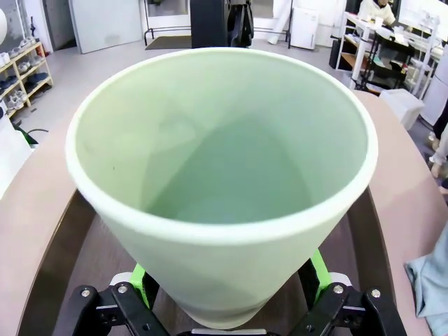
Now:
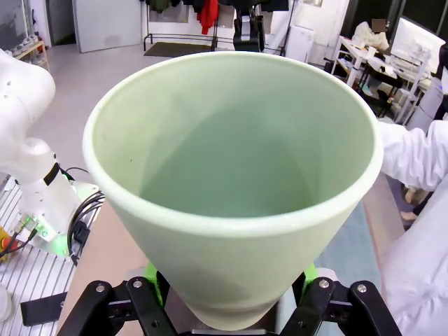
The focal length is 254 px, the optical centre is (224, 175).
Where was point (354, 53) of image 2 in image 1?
[361, 25]
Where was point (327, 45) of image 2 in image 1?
[333, 26]
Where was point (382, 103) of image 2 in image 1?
[396, 73]
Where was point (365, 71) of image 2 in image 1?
[375, 42]
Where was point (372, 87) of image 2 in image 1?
[383, 59]
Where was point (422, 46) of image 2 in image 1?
[429, 13]
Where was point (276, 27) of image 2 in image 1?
[279, 10]
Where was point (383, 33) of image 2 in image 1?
[388, 6]
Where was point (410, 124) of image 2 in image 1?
[427, 97]
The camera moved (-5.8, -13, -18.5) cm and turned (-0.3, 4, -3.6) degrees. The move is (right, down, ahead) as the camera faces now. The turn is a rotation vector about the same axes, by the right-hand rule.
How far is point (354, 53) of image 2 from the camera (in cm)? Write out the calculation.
Same point in image 1: (361, 25)
Lens distortion: too large to triangulate
Estimated depth ≈ 220.5 cm
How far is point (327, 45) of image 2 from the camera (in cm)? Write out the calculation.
Same point in image 1: (333, 26)
Lens distortion: too large to triangulate
Estimated depth ≈ 337.4 cm
